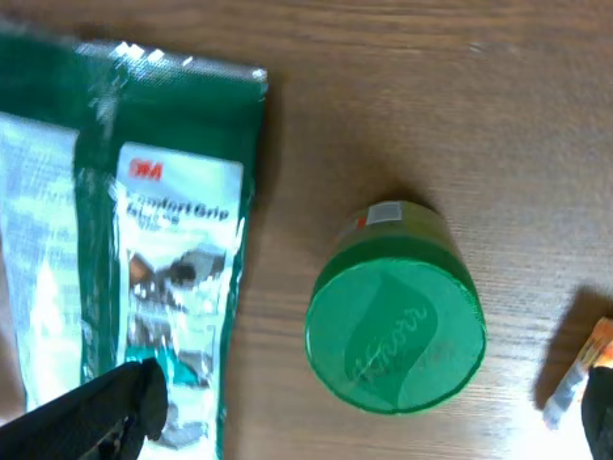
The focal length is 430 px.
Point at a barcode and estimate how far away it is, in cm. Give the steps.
Position in the image: (387, 211)
Opposite edges: (368, 214), (401, 210)
Apparent size = √((401 − 368)² + (214 − 210)²) = 33 px
Real size ≈ 1.5 cm
Distance from the camera = focal length × real size ÷ apparent size = 430 × 1.5 ÷ 33 = 19.5 cm
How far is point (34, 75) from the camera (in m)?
0.203
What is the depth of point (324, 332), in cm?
14.9
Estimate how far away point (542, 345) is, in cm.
24.2
